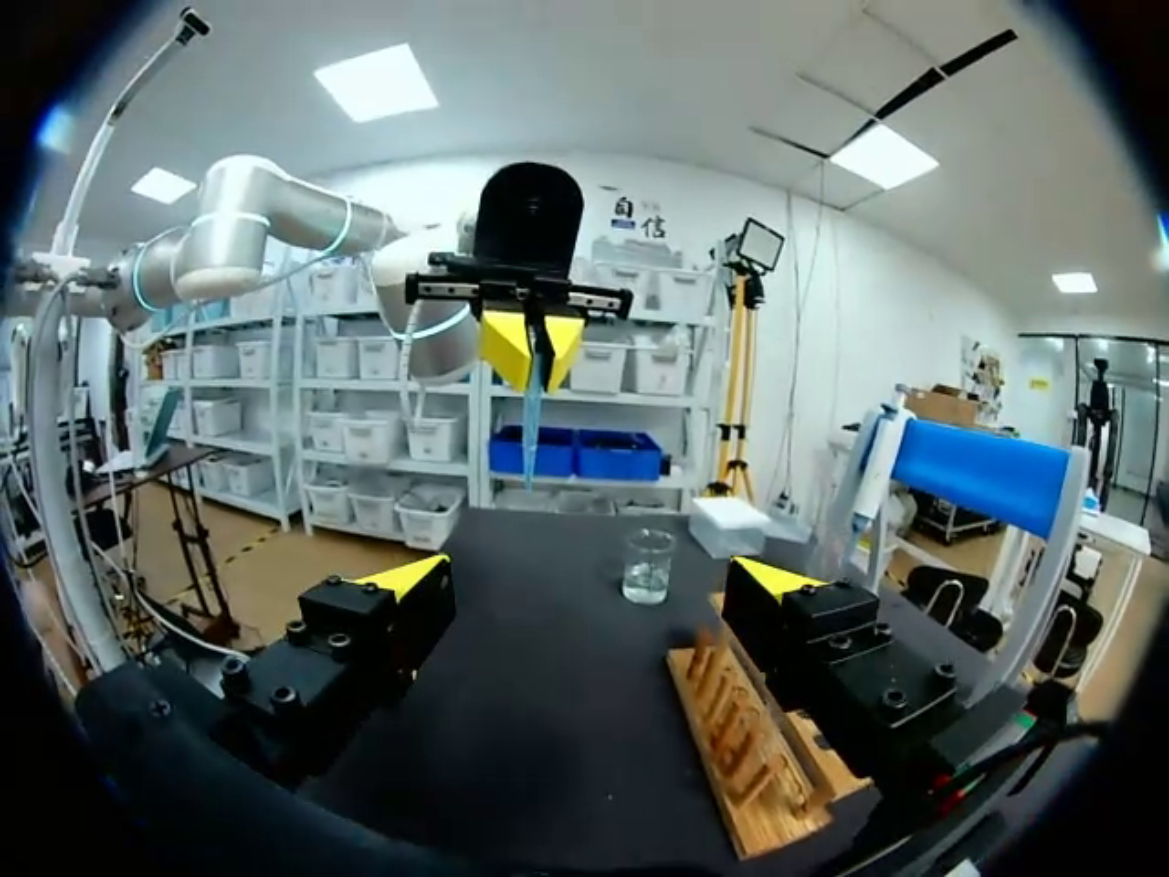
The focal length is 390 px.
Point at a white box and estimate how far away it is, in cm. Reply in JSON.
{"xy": [598, 369], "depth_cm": 178.8}
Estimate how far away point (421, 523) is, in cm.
175.4
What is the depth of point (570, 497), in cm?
221.7
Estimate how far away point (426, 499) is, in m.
1.969
